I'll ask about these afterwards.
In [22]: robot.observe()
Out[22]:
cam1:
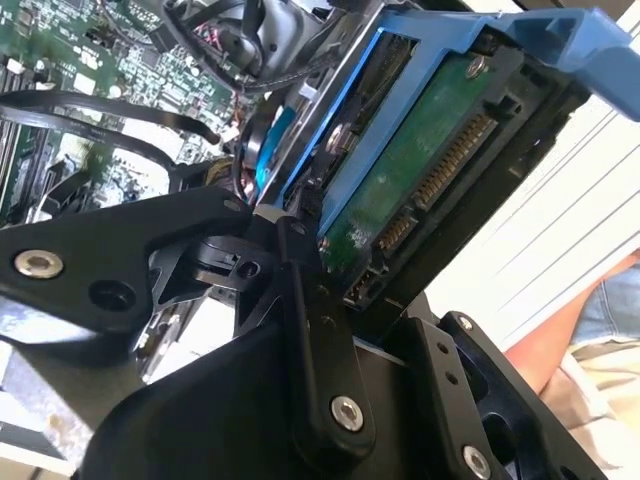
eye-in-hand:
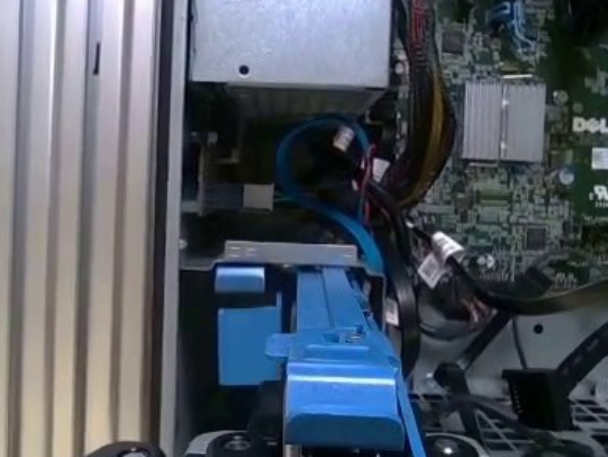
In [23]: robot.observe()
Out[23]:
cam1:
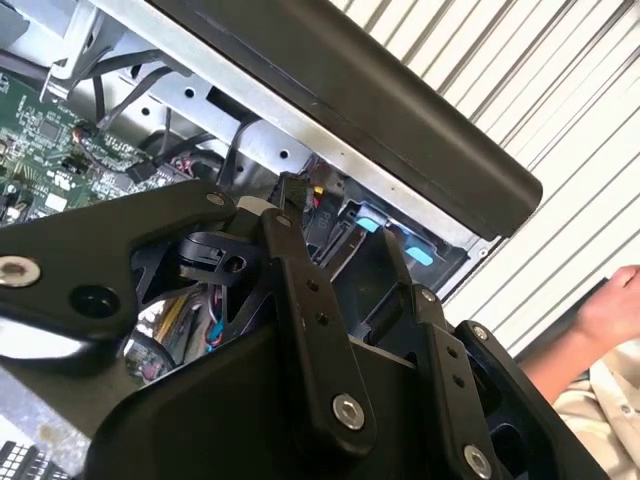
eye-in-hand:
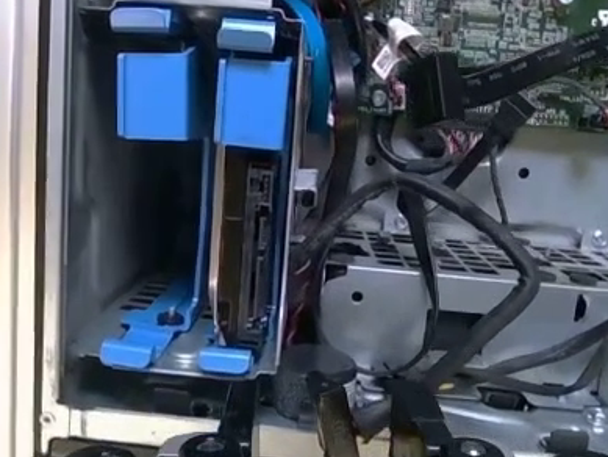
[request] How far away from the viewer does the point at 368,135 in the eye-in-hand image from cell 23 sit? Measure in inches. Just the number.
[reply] 13.0
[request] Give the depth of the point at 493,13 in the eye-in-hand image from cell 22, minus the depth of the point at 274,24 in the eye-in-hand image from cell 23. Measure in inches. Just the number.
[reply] 5.8
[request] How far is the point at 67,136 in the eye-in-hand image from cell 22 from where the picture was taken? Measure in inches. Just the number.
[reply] 13.8
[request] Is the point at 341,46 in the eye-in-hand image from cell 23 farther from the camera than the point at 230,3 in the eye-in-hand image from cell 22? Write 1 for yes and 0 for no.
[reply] 1
